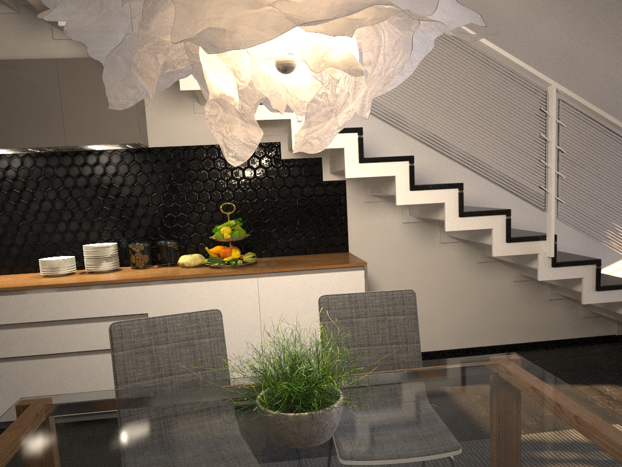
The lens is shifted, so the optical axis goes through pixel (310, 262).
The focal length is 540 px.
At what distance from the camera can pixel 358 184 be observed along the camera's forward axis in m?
3.98

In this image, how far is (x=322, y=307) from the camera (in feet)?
7.56

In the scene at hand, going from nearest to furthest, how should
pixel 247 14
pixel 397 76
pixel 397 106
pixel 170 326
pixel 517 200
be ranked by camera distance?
pixel 247 14 → pixel 397 76 → pixel 170 326 → pixel 397 106 → pixel 517 200

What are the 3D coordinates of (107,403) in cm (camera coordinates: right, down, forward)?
(-67, 46, 176)

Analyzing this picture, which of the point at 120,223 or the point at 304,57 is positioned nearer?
the point at 304,57

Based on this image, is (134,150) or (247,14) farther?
(134,150)

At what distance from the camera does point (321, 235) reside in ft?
13.0

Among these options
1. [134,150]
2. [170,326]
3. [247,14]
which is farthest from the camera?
[134,150]

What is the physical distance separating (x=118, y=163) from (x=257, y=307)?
143cm

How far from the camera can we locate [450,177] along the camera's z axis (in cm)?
406

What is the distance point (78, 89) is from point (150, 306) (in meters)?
1.41

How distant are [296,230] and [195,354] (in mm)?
1966

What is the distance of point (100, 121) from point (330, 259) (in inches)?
67.2

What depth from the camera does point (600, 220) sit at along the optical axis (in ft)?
10.6

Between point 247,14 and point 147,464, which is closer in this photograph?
point 247,14

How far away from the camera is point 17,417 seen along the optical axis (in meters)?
1.69

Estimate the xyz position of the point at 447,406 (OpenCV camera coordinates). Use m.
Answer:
(0.41, 0.43, 1.60)

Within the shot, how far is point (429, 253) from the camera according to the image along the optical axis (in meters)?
4.12

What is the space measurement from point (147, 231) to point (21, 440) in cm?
243

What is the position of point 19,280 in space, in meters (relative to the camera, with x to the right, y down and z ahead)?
(-1.87, 0.11, 3.44)

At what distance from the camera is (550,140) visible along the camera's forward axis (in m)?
3.12

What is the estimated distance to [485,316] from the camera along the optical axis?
424 centimetres

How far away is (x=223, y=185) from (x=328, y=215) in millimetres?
790
